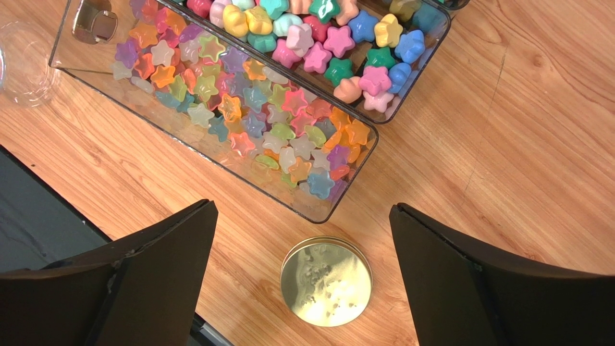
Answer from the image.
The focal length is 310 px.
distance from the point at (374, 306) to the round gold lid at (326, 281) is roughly 0.05 m
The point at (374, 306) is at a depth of 0.29 m.
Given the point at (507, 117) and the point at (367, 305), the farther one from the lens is the point at (367, 305).
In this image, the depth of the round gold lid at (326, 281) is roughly 0.28 m.
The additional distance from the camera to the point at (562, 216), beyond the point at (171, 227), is 0.15 m.
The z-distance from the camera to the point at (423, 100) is 0.25 m.
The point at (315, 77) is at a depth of 0.25 m.
